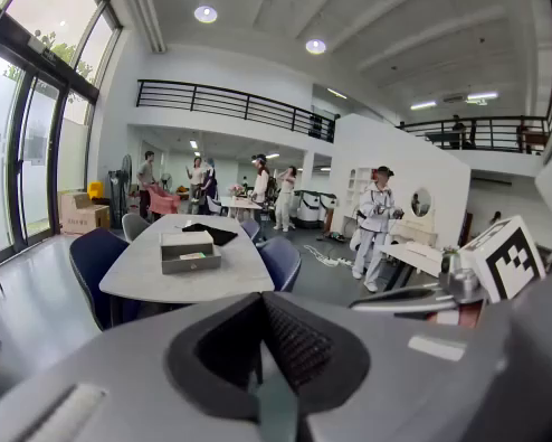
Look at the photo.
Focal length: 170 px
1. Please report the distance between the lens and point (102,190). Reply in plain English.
The camera is 217 centimeters from point (102,190).
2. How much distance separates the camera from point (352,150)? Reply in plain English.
Maybe 425 centimeters.
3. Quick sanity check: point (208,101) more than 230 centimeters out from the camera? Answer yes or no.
Yes.
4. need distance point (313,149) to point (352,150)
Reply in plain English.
It's about 117 centimeters.
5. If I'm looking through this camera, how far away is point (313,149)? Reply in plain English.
The camera is 487 centimeters from point (313,149).
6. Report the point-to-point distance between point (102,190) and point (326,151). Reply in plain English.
Estimated: 589 centimeters.
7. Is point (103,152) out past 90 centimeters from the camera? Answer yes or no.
Yes.
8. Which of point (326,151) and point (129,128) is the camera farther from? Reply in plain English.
It would be point (326,151).
